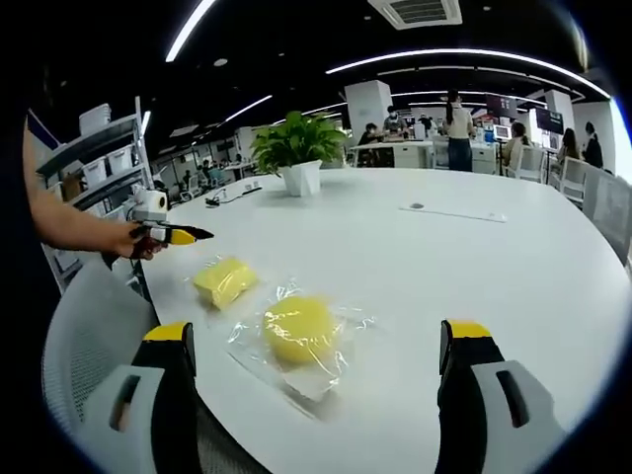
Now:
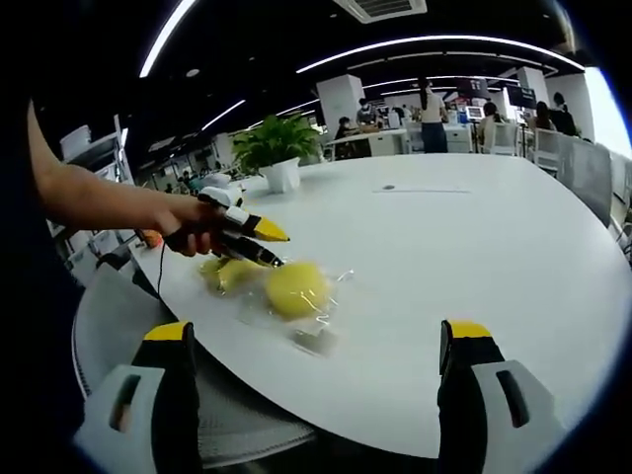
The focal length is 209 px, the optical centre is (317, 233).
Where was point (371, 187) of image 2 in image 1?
[393, 202]
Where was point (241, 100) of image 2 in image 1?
[267, 95]
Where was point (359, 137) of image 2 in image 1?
[384, 145]
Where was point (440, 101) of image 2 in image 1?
[469, 117]
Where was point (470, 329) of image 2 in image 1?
on the gripper
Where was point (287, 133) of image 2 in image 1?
[311, 133]
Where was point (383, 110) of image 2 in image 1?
[409, 120]
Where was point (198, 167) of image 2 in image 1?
[219, 157]
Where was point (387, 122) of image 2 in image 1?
[413, 133]
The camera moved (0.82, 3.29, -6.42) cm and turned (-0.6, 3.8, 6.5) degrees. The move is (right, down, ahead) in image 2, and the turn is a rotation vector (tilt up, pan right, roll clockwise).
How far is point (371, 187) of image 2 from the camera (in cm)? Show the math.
Match in image 1: (393, 202)
Lens distortion: small
Corrected for the turn = (393, 202) rotated by (0.6, -3.8, -6.5) degrees = (374, 193)
Disparity in y = 193 - 187 = 6 px, too small to triangulate
Estimated depth ≈ 64.2 cm
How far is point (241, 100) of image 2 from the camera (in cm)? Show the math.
Match in image 1: (267, 95)
Lens distortion: too large to triangulate
Estimated depth ≈ 441.8 cm
